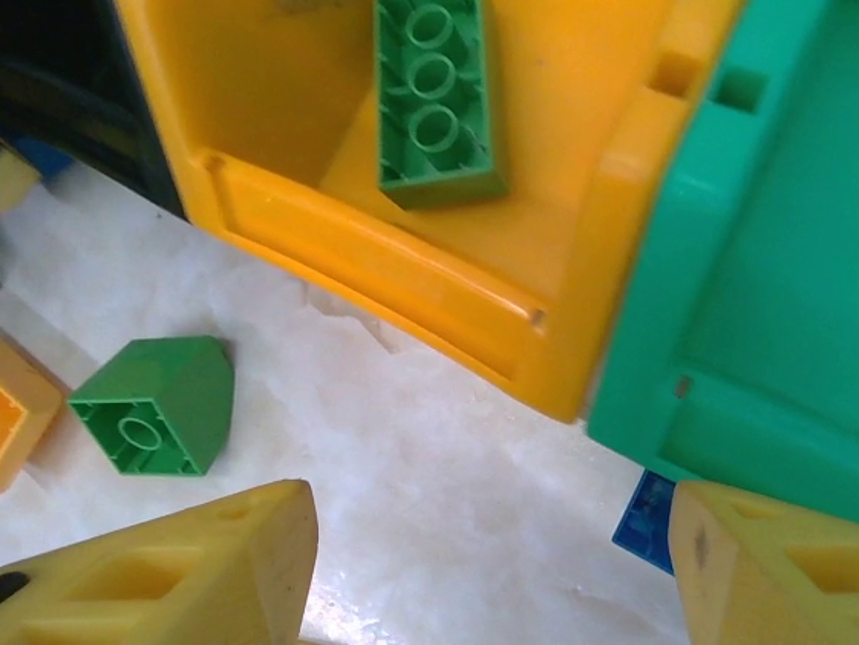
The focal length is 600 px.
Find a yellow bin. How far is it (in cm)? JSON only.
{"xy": [247, 16], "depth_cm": 14.9}
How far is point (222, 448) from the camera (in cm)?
18.9
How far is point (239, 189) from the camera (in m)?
0.150
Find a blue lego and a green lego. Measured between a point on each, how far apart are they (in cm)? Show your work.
Blue lego: pixel (640, 533), depth ≈ 13.2 cm
Green lego: pixel (155, 406), depth ≈ 16.3 cm
Difference across the image ≈ 12.6 cm
Depth difference = 16.3 - 13.2 = 3.1 cm
Total distance = √(difference across the image² + depth difference²) = √(12.6² + 3.1²) = 13.0 cm
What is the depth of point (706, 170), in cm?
8.2
